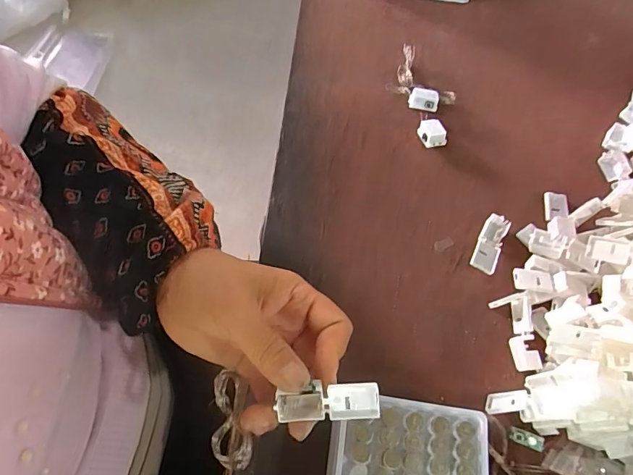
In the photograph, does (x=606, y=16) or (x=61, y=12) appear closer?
(x=606, y=16)

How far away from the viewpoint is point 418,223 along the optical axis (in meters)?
0.37

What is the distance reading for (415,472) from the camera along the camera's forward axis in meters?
0.26

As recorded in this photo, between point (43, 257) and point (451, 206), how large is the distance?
1.035 feet

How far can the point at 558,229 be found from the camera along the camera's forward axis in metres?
0.35

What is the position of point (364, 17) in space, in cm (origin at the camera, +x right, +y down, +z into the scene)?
(5.6, -25.7, 47.9)

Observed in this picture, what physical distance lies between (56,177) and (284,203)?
17.3 cm

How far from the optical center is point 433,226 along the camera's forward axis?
0.36 metres

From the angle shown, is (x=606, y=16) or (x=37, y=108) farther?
(x=606, y=16)

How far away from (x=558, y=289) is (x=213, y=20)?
1.68m

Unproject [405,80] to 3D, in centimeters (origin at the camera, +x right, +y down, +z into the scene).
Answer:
(9.3, -16.3, 42.8)

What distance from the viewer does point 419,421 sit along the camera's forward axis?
0.27 meters

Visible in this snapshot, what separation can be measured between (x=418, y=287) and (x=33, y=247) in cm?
26.5

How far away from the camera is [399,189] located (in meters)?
0.38

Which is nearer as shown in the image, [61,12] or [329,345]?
[329,345]

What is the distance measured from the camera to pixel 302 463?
297mm

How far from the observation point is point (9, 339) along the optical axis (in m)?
0.20

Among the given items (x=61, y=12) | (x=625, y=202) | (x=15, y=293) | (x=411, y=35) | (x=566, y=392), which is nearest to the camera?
(x=15, y=293)

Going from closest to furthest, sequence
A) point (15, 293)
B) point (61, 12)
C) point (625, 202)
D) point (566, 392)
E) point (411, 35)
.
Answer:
point (15, 293), point (566, 392), point (625, 202), point (411, 35), point (61, 12)

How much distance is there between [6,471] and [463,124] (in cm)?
42.9

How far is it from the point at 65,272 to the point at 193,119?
1.17 meters

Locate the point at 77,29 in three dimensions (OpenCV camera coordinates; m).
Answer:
(-0.832, -0.725, 1.433)

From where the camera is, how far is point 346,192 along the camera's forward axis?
379 mm
